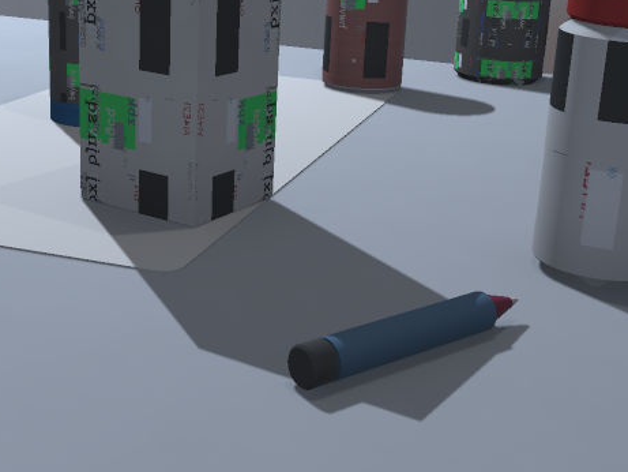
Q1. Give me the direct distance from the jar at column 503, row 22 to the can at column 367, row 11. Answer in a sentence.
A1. The jar at column 503, row 22 and the can at column 367, row 11 sit about 14.4 cm from each other.

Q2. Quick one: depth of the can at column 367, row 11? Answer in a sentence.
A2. Looking through the camera, the can at column 367, row 11 is about 83.8 cm away.

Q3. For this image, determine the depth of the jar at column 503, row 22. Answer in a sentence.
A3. The jar at column 503, row 22 is at a depth of 91.6 cm.

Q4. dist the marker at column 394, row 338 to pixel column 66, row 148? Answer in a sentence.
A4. distance from the marker at column 394, row 338 to pixel column 66, row 148 is roughly 33.5 cm

